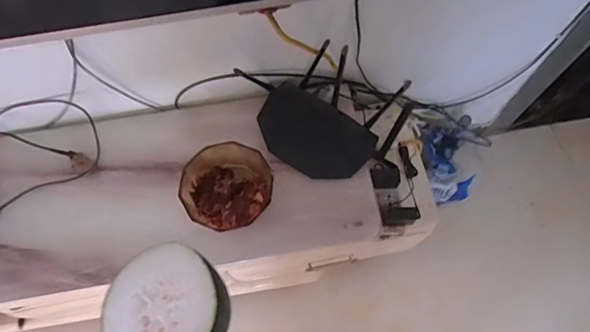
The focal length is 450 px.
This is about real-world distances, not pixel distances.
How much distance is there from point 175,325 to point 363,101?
70.6 cm

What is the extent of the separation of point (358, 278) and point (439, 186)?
0.365 m

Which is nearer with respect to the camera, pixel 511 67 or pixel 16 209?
pixel 16 209

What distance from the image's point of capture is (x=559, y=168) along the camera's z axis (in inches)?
55.31

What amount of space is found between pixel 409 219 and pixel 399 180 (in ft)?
0.308

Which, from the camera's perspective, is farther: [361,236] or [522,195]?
[522,195]

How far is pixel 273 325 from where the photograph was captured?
1.234 meters

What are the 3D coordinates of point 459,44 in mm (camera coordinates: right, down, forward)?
(412, -305, 1132)

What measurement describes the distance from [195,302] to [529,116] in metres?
1.263

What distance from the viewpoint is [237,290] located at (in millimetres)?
1156

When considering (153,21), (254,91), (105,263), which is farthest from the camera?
(254,91)

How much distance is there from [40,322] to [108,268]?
426 millimetres

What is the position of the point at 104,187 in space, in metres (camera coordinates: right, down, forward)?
(-0.369, 0.041, 0.875)

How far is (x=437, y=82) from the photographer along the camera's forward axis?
1.247 m

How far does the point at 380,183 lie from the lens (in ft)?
3.158

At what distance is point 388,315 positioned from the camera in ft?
4.263

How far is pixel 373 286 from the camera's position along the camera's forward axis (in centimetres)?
131.1

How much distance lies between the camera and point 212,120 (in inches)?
36.29

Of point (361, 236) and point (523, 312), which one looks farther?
point (523, 312)

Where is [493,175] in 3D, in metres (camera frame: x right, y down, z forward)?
(0.604, 0.030, 1.379)

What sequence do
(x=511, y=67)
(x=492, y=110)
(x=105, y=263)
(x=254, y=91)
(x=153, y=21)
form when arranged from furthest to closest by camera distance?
(x=492, y=110) → (x=511, y=67) → (x=254, y=91) → (x=105, y=263) → (x=153, y=21)

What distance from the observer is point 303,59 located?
0.859 m

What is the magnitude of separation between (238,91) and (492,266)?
3.150 ft
